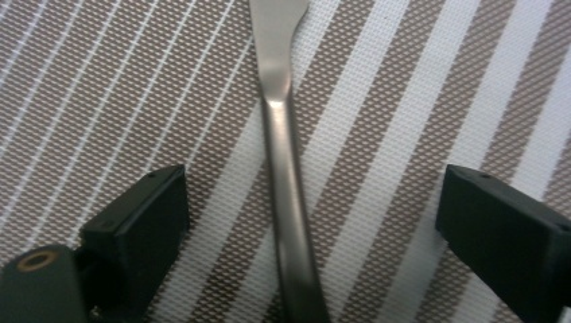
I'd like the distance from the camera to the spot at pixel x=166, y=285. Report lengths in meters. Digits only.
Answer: 0.10
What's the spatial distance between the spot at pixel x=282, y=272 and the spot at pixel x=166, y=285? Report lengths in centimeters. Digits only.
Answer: 4
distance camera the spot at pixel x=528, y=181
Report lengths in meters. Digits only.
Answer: 0.10
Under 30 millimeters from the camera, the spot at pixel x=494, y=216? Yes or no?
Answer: no
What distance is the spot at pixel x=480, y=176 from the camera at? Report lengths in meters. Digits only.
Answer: 0.08
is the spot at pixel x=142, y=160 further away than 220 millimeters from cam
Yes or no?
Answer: no
